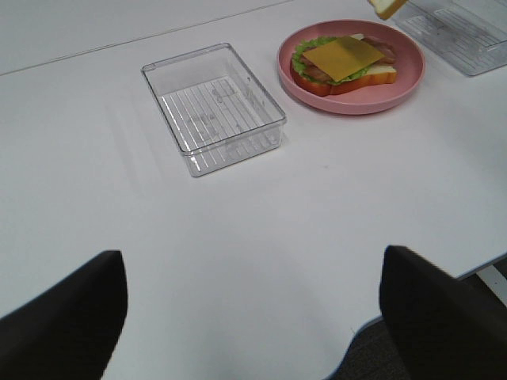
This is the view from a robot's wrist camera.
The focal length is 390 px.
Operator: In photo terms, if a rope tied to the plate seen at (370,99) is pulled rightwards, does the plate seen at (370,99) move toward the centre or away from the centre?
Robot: Away from the centre.
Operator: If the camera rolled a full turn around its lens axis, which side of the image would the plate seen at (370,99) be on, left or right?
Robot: Right.
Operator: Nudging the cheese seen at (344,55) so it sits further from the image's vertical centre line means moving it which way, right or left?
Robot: Right.
